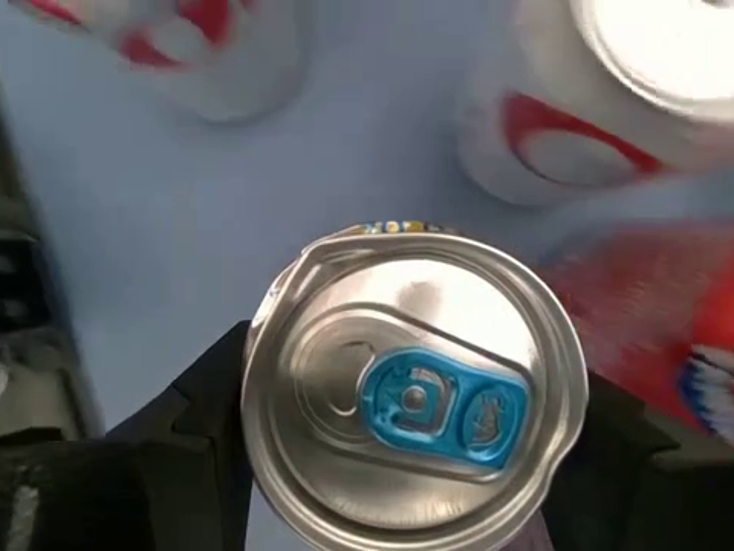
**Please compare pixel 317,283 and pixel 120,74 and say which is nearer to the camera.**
Pixel 317,283, it seems.

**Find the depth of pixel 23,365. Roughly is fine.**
That's 21 cm.

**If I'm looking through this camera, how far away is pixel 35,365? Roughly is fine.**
Approximately 22 cm.

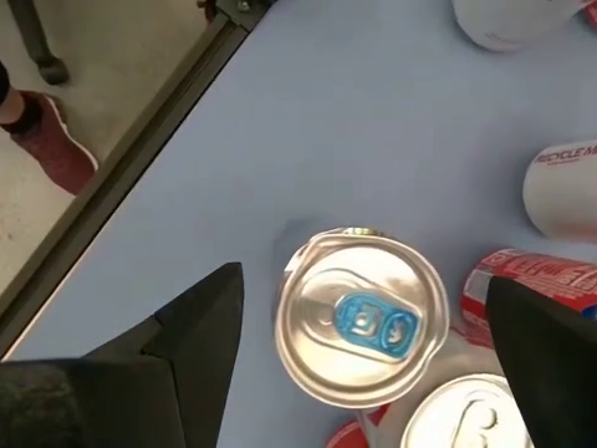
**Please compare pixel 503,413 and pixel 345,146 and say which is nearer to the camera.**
Pixel 503,413, it seems.

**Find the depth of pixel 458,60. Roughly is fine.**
That's 24 cm.

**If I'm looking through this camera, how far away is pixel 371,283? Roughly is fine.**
Approximately 12 cm.

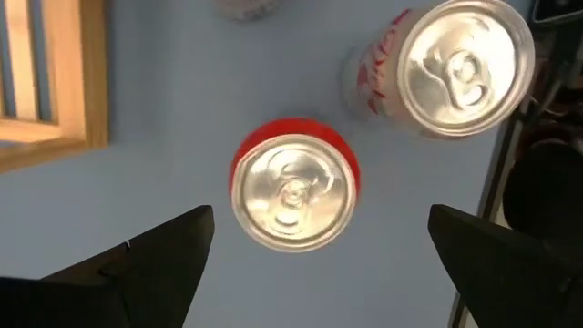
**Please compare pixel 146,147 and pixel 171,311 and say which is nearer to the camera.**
Pixel 171,311, it seems.

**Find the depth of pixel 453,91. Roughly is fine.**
That's 14 cm.

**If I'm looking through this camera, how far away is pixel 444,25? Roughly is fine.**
Approximately 13 cm.

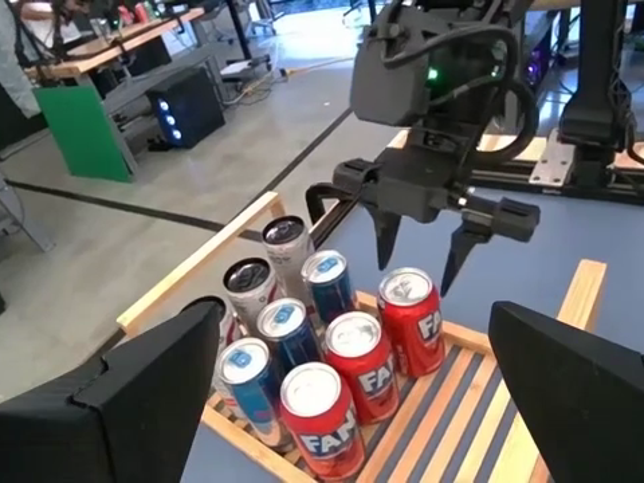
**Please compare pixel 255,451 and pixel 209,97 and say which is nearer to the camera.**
Pixel 255,451, it seems.

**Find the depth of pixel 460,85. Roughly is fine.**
That's 33 cm.

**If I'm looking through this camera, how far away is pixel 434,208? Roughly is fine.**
Approximately 34 cm.

